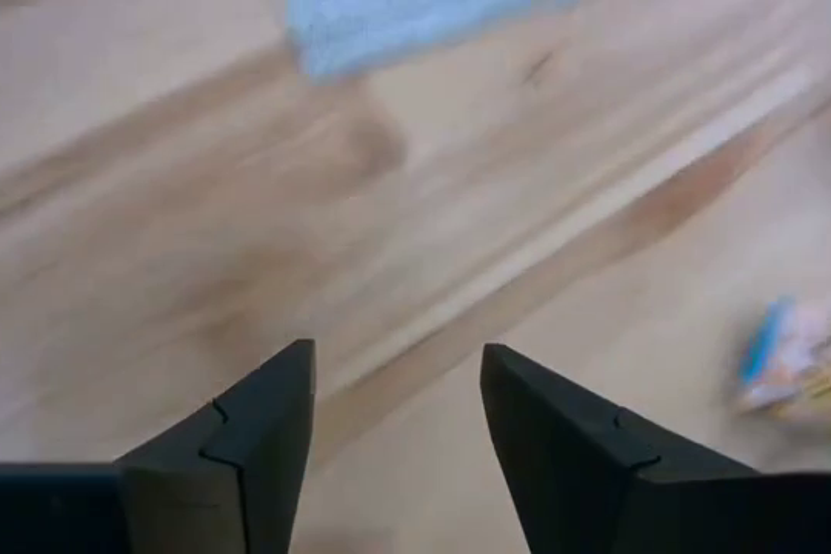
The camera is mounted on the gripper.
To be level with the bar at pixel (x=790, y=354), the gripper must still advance 0.06 m.
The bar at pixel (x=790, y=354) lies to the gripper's right.
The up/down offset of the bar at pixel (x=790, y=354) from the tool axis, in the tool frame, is 0.03 m down.
